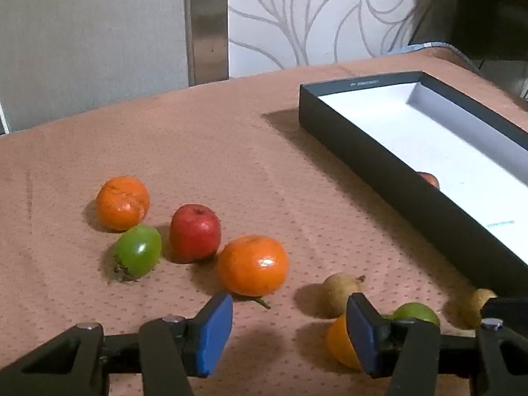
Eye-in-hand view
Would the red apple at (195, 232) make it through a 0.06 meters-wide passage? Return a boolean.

true

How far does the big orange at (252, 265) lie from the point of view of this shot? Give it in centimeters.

Estimated at 20.4 centimeters.

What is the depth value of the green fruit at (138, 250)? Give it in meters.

0.216 meters, roughly.

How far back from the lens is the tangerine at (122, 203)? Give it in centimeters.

24.4 centimeters.

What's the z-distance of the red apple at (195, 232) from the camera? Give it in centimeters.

Depth: 22.6 centimeters.

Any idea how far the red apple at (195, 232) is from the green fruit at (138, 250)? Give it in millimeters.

Around 36 millimeters, point to point.

